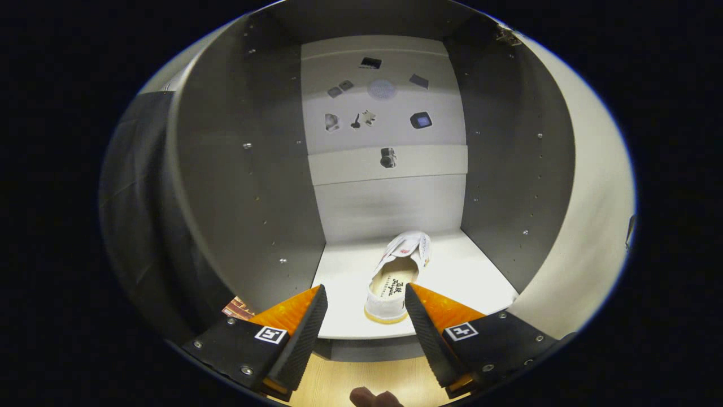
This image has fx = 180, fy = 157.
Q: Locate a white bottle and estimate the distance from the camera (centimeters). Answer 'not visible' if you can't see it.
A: not visible
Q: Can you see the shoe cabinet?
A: yes
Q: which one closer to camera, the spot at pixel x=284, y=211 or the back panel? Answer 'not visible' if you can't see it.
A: the spot at pixel x=284, y=211
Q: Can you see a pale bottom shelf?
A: yes
